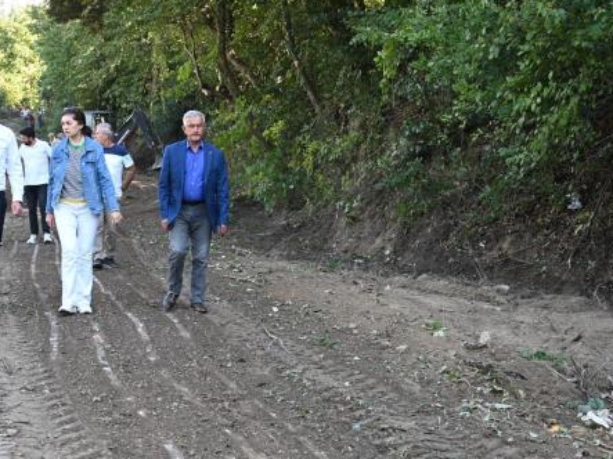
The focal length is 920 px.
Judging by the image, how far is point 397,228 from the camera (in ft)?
45.9

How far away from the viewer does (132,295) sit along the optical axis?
1030 centimetres

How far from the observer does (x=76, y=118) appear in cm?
954

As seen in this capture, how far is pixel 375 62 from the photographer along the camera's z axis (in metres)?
14.6

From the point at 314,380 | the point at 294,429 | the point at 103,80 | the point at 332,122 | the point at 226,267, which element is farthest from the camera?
the point at 103,80

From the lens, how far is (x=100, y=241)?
12048 millimetres

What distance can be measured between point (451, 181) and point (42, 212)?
6466mm

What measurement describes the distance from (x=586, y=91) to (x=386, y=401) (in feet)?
14.8

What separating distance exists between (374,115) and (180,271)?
6919mm

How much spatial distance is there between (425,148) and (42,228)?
6195 mm

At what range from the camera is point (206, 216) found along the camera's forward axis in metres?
9.42

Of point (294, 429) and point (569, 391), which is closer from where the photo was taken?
point (294, 429)

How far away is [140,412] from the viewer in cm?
621

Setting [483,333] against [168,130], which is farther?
[168,130]

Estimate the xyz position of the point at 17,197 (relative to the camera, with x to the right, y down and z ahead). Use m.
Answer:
(-3.02, -0.34, 9.53)

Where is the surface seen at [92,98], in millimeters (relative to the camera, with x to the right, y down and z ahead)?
(-8574, -5205, 36789)

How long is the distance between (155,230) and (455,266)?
8.28 metres

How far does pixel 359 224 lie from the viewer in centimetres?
1507

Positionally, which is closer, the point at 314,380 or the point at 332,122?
the point at 314,380

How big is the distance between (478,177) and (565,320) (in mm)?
4245

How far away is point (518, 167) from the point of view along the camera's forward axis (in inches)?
434

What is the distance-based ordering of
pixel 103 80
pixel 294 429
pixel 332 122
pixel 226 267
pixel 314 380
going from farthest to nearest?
pixel 103 80 > pixel 332 122 > pixel 226 267 > pixel 314 380 > pixel 294 429

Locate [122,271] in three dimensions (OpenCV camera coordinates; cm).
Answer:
(-244, 56, 1212)
